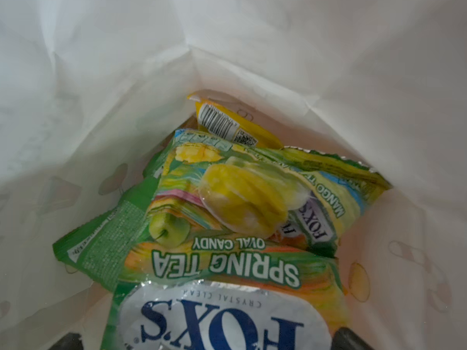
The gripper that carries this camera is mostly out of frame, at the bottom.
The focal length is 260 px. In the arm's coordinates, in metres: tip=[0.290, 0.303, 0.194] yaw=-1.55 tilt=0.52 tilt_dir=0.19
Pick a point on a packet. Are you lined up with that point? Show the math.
Packet: pixel (228, 312)
Going straight down, the gripper lands at: (206, 327)
Error right in the image ≈ 0.009 m
Error up in the image ≈ 0.006 m
Image right, in the arm's axes = (cos(yaw), sin(yaw)) = (cos(-1.55), sin(-1.55)) = (0.021, -1.000)
Image up, in the arm's axes = (-sin(yaw), cos(yaw)) = (1.000, 0.021)
Move = error right × image right + error up × image up = 0.009 × (0.021, -1.000) + 0.006 × (1.000, 0.021) = (0.006, -0.009) m
New position = tip + move = (0.290, 0.303) + (0.006, -0.009) = (0.296, 0.294) m
Distance to move = √(0.006² + (-0.009)²) = 0.011 m
Lined up (within 0.02 m)? 0.011 < 0.02, so yes
